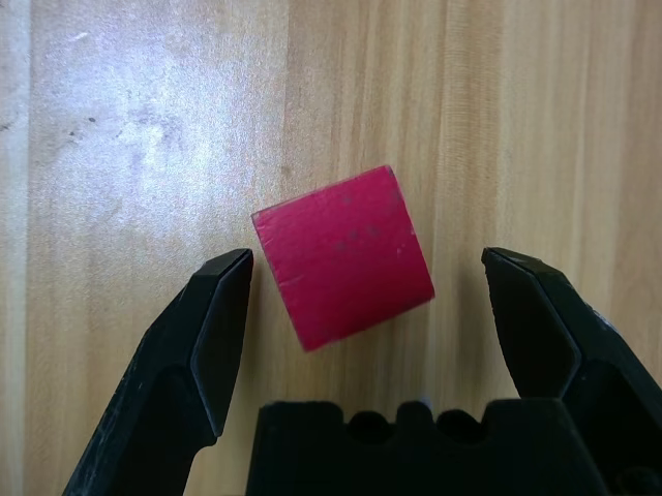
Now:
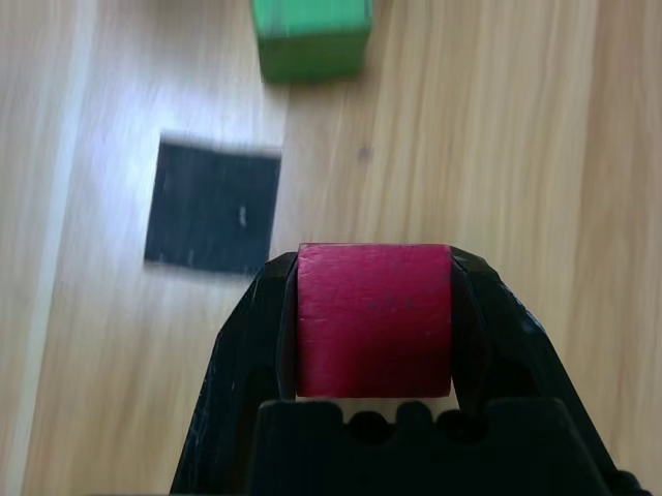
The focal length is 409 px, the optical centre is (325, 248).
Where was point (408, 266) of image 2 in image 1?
moved
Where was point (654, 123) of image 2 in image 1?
out of view
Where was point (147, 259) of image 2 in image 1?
out of view
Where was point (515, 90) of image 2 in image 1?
out of view
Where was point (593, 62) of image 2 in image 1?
out of view
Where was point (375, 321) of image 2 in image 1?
moved
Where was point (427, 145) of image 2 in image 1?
out of view
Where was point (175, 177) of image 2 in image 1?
out of view
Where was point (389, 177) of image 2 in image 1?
out of view
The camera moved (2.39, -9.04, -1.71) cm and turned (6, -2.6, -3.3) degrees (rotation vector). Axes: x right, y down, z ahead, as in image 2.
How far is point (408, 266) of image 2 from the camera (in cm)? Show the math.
Same point in image 1: it moved, so can't triangulate
Depth by eye ≈ 10.6 cm
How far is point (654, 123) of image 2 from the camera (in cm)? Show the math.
Same point in image 1: out of view, so can't triangulate
Depth by eye ≈ 19.4 cm
